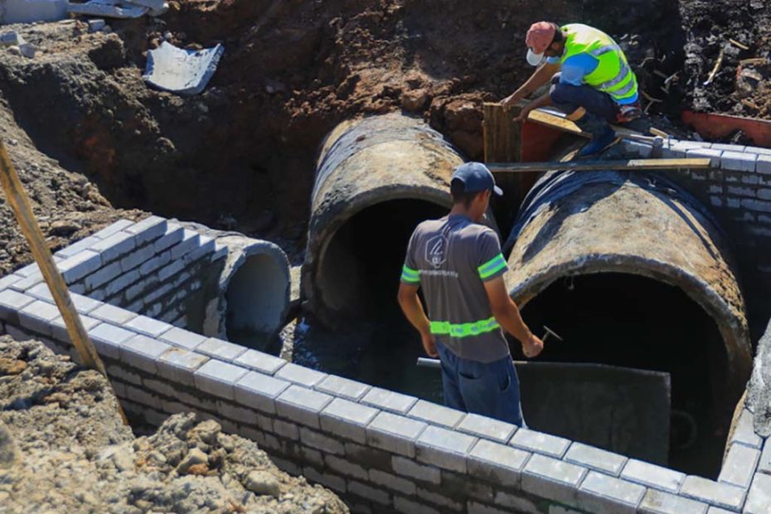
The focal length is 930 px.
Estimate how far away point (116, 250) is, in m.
5.641
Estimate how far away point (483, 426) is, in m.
3.855
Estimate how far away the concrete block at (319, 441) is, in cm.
409.4
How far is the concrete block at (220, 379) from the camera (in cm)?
428.9
